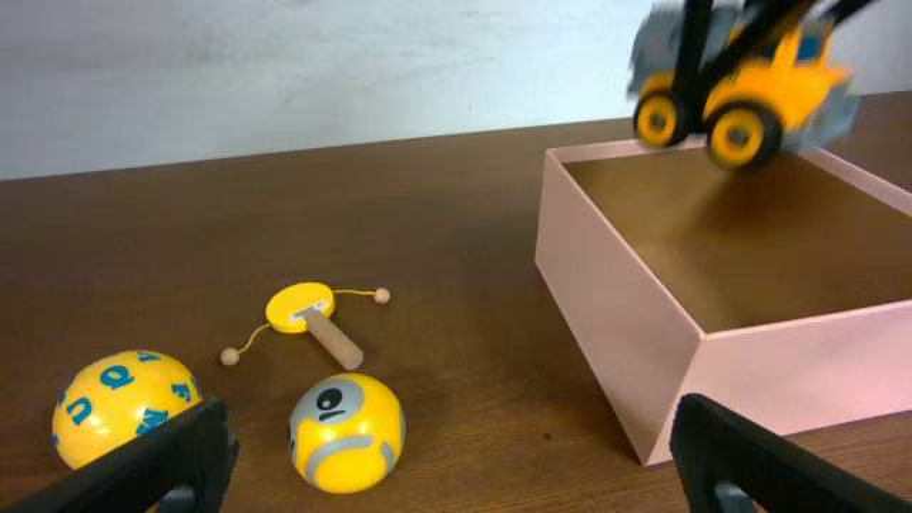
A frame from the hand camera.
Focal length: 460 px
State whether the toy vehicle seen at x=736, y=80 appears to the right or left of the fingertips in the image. right
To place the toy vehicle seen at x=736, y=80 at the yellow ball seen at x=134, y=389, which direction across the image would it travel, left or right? left
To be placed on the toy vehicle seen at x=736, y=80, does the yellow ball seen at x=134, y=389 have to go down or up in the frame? up
